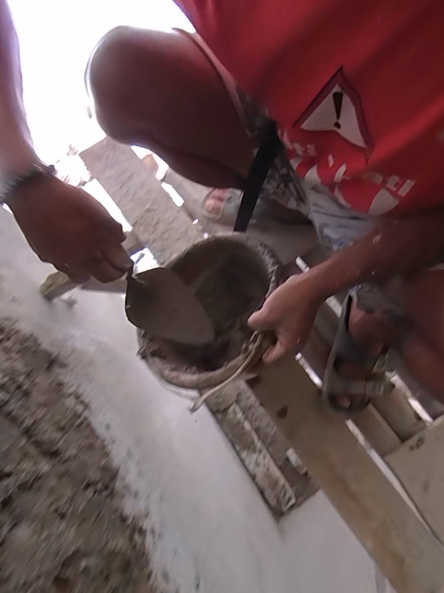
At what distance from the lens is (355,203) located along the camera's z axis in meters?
0.357

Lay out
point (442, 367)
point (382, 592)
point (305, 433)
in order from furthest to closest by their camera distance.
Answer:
point (382, 592) → point (305, 433) → point (442, 367)

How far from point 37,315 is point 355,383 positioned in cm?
63.4

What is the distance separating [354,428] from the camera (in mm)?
604

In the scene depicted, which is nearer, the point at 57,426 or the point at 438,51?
the point at 438,51

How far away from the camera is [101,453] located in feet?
1.858

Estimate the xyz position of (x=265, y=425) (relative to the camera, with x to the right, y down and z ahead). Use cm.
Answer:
(35.2, 105.0, 256.3)

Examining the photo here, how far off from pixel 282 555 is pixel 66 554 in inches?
82.20

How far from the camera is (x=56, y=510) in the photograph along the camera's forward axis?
0.384m

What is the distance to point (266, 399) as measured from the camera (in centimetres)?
64.6

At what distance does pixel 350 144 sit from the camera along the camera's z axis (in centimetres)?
25.6

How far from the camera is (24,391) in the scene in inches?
18.25

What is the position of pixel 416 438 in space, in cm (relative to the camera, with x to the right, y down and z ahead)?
(37.6, 27.4, 60.9)

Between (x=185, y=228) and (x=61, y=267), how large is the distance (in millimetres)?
391

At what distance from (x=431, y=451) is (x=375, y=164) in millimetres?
602

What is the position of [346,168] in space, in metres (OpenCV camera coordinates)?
(0.108, -0.111, 0.274)

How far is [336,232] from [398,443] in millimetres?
447

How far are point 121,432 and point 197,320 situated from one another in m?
0.409

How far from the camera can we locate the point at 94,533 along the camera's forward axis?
1.387 ft

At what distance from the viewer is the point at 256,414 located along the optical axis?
101.02 inches

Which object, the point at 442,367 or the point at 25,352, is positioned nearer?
the point at 442,367

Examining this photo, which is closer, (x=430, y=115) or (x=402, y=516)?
(x=430, y=115)

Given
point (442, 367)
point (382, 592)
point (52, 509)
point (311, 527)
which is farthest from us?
point (311, 527)
